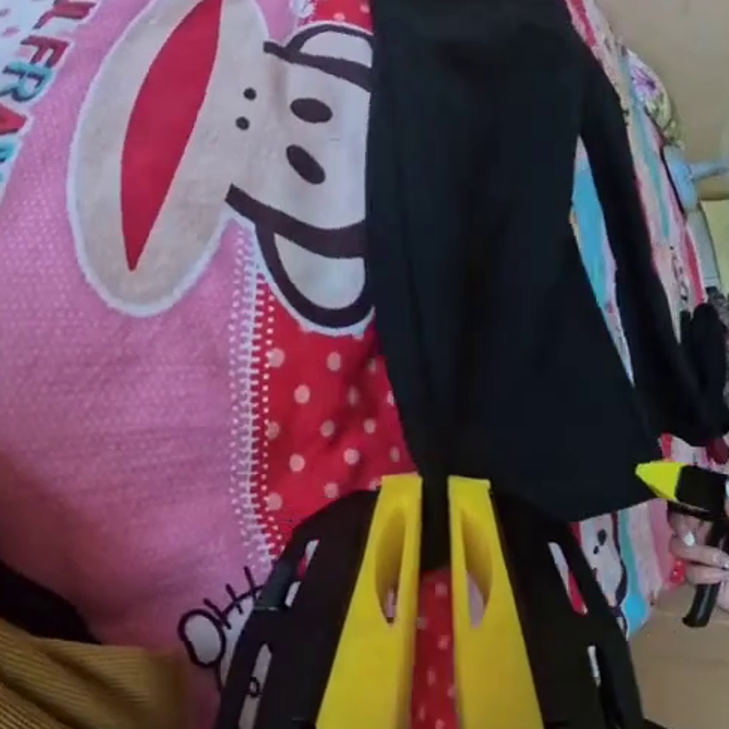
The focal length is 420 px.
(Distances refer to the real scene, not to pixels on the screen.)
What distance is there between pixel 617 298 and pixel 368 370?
0.42 meters

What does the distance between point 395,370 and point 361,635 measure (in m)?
0.12

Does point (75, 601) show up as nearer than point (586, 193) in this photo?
Yes

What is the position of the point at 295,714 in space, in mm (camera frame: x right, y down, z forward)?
(-14, 55, 52)

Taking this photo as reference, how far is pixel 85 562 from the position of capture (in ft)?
0.36

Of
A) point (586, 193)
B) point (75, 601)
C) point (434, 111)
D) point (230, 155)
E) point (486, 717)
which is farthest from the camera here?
point (586, 193)

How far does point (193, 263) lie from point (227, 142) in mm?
59

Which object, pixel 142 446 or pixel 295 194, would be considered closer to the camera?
pixel 142 446

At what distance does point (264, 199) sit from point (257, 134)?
0.03 meters

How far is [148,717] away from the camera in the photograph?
6.7cm

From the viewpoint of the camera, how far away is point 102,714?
58 mm

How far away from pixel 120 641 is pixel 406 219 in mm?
209

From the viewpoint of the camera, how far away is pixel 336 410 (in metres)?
0.18

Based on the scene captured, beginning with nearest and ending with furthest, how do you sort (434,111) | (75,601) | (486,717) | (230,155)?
1. (486,717)
2. (75,601)
3. (230,155)
4. (434,111)

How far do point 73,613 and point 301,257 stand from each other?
0.16 meters

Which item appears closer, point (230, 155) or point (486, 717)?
point (486, 717)

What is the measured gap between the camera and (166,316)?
0.14 meters

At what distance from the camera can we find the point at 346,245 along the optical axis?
19.9 cm

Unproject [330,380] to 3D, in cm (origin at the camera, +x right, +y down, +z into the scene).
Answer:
(-1.4, 0.7, 18.0)

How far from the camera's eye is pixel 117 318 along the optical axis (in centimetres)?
13.2

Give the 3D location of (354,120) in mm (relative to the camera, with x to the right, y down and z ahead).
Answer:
(-10, -132, 215)

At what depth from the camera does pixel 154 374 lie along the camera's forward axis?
0.14 metres

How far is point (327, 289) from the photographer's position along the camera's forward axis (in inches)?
7.41
